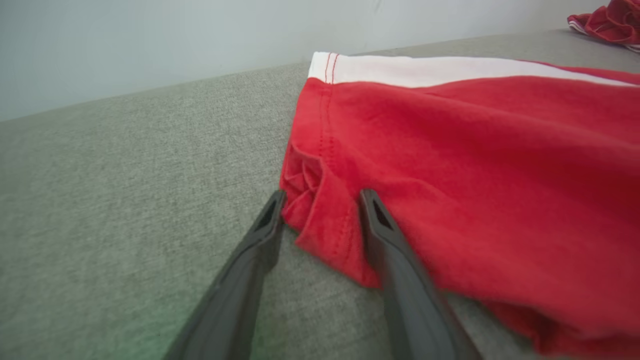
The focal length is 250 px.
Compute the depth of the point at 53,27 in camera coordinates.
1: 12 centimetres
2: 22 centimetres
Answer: 2
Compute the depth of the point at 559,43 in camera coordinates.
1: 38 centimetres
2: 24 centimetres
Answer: 2
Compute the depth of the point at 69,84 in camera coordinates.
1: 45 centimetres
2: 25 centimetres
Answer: 2
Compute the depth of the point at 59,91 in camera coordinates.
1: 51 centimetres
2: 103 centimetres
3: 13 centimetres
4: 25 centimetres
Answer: 4
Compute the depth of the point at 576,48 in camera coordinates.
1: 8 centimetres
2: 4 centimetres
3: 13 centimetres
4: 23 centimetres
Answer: 4
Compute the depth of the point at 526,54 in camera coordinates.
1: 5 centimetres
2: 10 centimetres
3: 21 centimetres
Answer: 3
